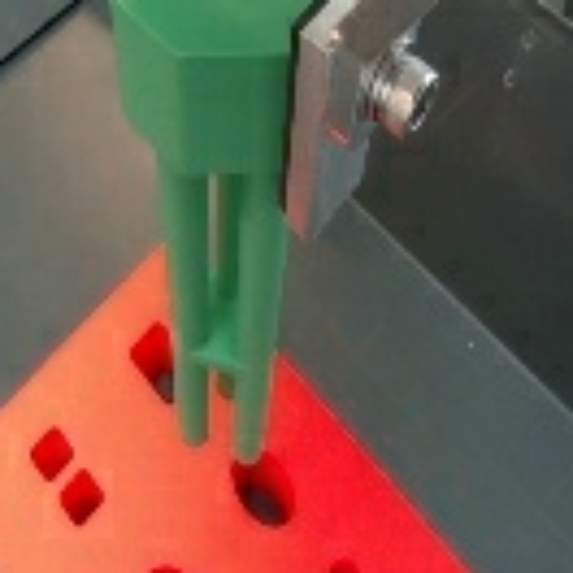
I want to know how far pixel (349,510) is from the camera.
approximately 13.7 in
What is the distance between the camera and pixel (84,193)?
approximately 18.4 in
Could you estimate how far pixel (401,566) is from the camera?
approximately 13.4 in
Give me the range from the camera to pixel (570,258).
approximately 15.0 in
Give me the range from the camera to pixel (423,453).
approximately 16.5 in
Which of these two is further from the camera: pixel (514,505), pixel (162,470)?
pixel (514,505)
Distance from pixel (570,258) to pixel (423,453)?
approximately 4.6 in
